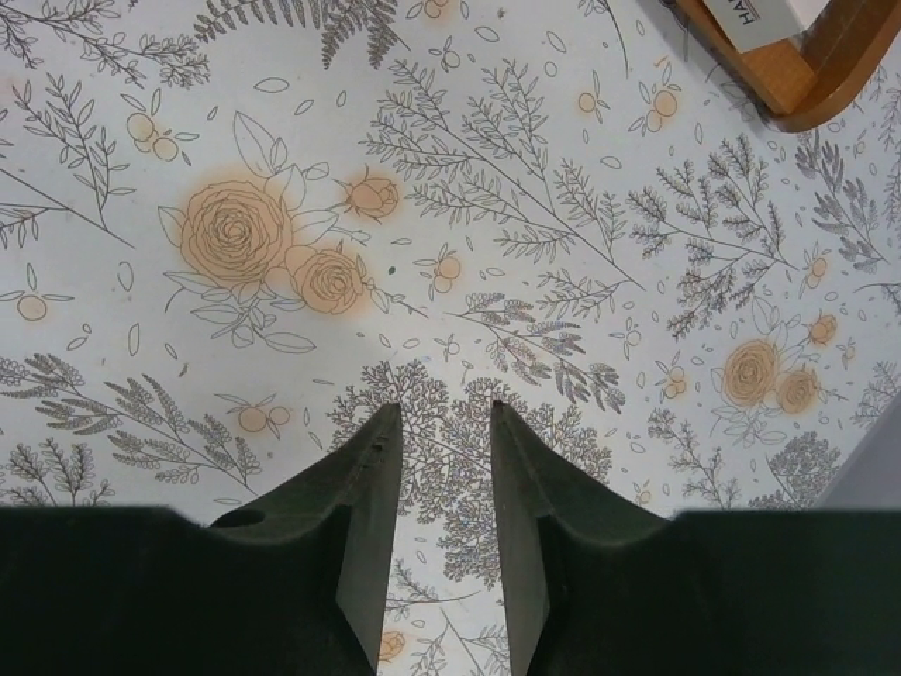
If the white box @ <752, 24> gets towed away from the middle of the image, which side goes last, left or right?
Left
Suppose a toy car drives from the white box @ <752, 24> straight to the photo's left side. Does it have to cross the middle of the photo?
Yes
